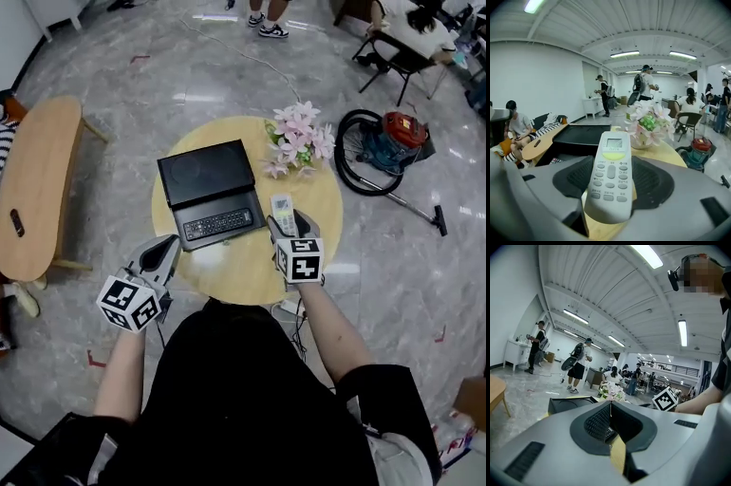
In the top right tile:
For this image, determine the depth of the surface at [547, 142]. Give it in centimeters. I'd say 75.7 centimeters.
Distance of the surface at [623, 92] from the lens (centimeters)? Somewhere near 574.3 centimeters.
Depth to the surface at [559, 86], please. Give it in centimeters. Roughly 182.7 centimeters from the viewpoint.
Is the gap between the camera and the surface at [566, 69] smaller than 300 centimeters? yep
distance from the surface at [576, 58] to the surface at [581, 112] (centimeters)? Just about 220.8 centimeters.
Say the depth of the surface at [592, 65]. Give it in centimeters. It's about 307.7 centimeters away.
